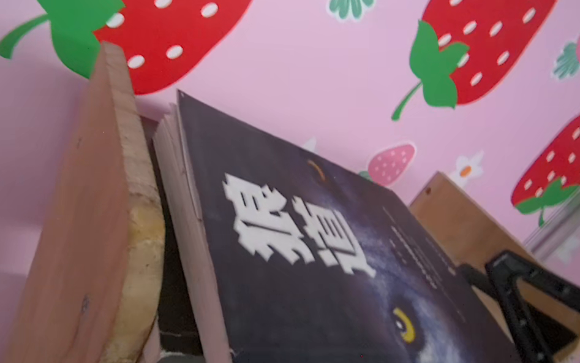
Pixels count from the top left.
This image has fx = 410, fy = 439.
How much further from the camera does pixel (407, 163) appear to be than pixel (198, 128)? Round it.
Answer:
36 centimetres
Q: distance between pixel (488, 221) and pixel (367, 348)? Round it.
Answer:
31 centimetres
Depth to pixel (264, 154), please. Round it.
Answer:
24 centimetres
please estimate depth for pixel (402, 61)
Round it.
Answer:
48 centimetres
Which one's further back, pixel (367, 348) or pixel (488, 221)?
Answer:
pixel (488, 221)
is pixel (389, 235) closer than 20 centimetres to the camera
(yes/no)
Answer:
no
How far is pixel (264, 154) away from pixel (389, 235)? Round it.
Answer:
10 centimetres
